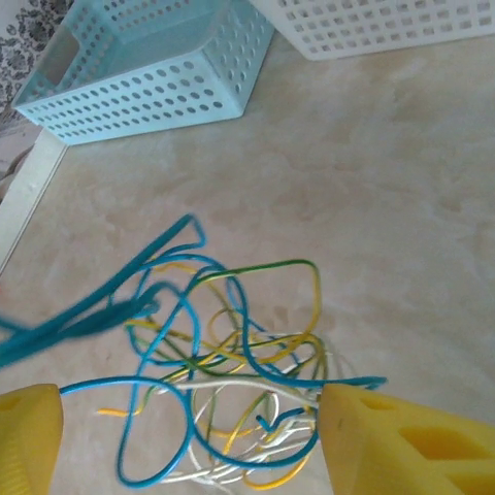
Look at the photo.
If the wrist turned the camera away from the white basket at (327, 30), would it be turning left or right? -> left
Right or left: which direction should I push the blue basket at (160, 83) to widen its gap from the photo's centre line? -> left
